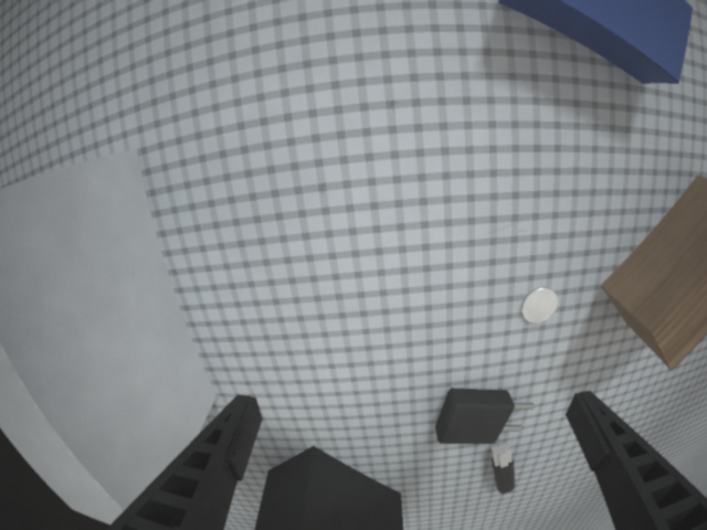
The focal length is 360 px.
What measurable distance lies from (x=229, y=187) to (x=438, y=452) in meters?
0.193

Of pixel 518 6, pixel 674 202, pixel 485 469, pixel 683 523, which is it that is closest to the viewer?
pixel 683 523

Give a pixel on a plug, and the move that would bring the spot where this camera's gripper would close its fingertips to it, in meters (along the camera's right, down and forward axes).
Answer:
(503,468), offset (0.076, 0.092, 0.101)

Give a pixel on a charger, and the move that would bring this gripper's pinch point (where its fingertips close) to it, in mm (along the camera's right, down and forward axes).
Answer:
(476, 415), offset (45, 39, 78)

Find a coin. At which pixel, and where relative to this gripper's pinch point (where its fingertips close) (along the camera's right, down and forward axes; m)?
(539, 305), offset (0.071, -0.020, 0.065)

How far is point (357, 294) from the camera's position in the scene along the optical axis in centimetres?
15.6

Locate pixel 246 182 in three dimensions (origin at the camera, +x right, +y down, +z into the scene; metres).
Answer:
(-0.044, -0.033, 0.139)

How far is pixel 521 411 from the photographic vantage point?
18.4 cm

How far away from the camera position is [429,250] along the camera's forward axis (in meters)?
0.146

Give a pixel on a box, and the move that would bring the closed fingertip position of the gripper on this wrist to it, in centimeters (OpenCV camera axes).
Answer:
[71, 328], offset (-11.2, -1.9, 0.5)

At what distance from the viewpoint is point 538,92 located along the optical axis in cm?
11.6

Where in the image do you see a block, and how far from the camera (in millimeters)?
(690, 267), 103 millimeters

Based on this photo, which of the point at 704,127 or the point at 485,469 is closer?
the point at 704,127

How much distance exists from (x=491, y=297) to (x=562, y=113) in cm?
8.8

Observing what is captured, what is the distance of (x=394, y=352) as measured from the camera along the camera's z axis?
168mm

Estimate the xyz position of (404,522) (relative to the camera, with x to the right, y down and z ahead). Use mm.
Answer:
(39, 219, 245)

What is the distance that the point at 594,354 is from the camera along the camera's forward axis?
6.52 inches

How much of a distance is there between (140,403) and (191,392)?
42mm

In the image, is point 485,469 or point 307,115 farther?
point 485,469

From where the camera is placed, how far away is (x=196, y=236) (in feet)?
0.491

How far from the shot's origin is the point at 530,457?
0.669 feet
